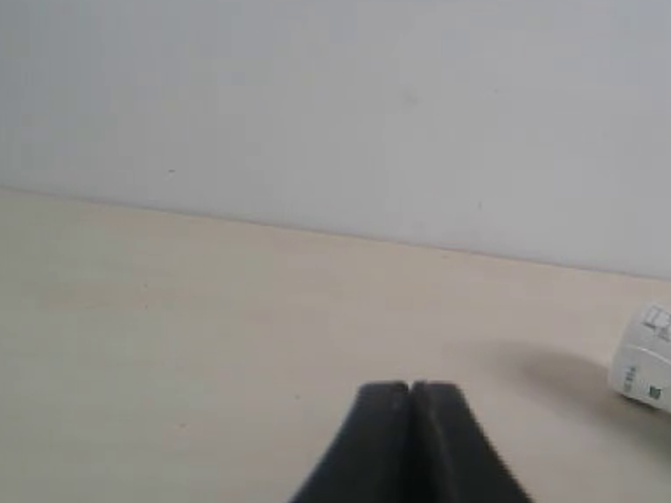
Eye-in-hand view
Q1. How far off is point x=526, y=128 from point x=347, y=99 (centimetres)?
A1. 14.9

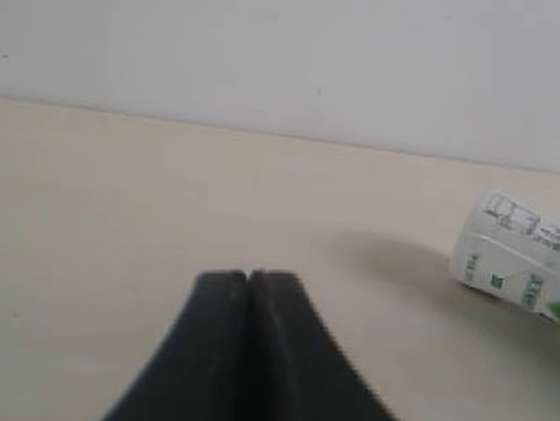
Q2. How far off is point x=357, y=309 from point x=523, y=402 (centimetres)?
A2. 10.3

